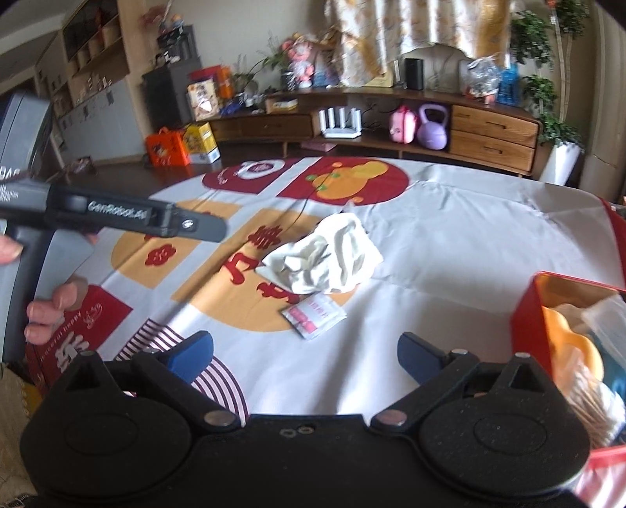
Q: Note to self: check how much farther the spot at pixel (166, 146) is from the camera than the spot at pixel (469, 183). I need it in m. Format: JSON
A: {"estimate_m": 1.57}
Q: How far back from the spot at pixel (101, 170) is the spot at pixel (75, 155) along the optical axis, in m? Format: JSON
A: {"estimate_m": 0.43}
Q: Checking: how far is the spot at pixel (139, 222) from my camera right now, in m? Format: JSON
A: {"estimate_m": 0.13}
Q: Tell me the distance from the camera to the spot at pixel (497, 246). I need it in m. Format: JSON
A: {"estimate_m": 0.33}
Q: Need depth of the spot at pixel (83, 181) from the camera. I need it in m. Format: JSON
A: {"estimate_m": 2.56}
